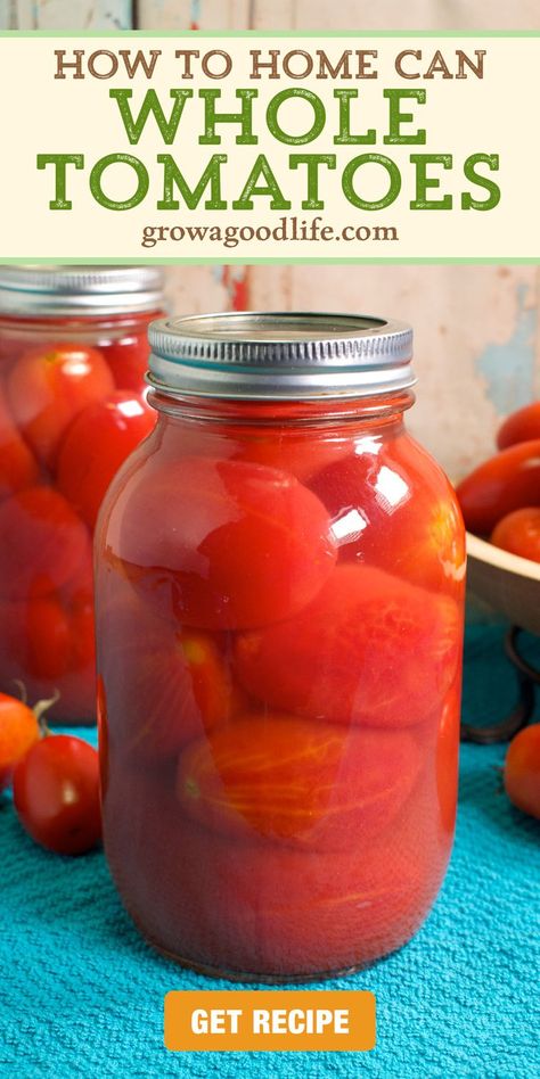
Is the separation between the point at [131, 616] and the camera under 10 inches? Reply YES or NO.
NO.

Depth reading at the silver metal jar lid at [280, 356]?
20.5 inches.

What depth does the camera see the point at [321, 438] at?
21.1 inches.

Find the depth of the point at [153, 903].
22.2 inches.

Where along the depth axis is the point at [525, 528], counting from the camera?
26.9 inches.

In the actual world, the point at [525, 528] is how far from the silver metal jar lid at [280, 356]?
7.5 inches.

